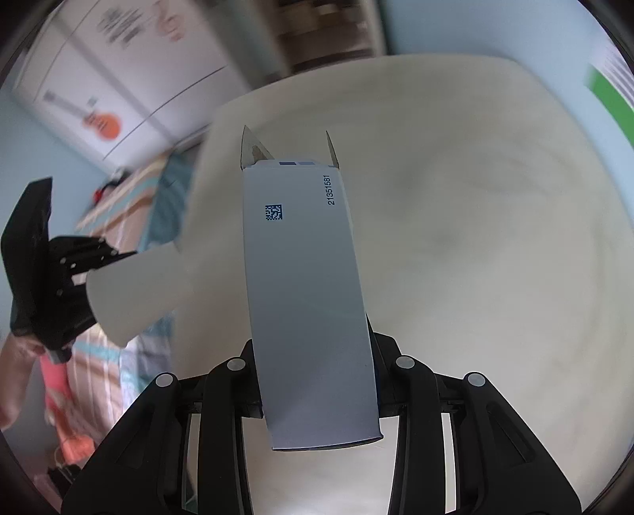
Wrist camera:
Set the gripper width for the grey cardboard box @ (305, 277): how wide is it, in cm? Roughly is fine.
4 centimeters.
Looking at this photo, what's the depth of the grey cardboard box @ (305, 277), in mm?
85 millimeters.
